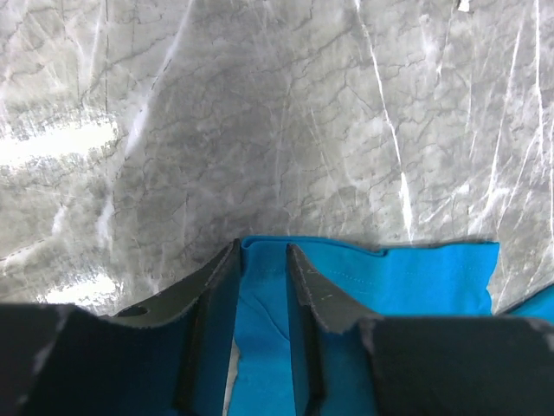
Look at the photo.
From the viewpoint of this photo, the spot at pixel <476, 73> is 17 cm away.
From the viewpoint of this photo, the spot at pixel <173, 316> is 7 cm away.
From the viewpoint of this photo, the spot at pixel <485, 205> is 20 cm away.
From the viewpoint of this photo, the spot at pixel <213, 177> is 14 cm away.
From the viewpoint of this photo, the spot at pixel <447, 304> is 20 cm away.
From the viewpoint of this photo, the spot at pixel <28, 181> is 12 cm away.
